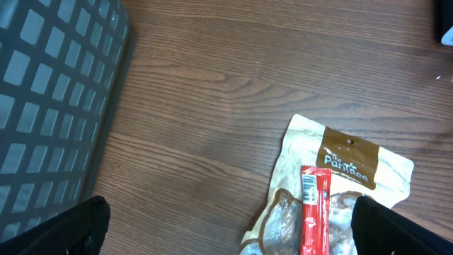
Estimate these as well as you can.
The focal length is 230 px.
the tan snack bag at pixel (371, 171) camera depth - 27.1 cm
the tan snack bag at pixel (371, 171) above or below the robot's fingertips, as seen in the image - above
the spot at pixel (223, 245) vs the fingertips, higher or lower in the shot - lower
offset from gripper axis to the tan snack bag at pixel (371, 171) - right: 17.1 cm, down: 9.3 cm
